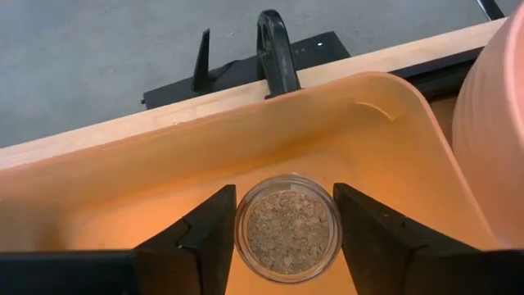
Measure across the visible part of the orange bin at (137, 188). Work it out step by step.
Physical size: about 14.9 cm
Edge pixels: (36, 162), (454, 160)
Size in pixels = sqrt((454 - 36)^2 + (162 - 160)^2) = 418 px
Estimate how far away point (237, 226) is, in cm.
9.8
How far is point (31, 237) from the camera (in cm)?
12.1
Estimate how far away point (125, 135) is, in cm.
16.0
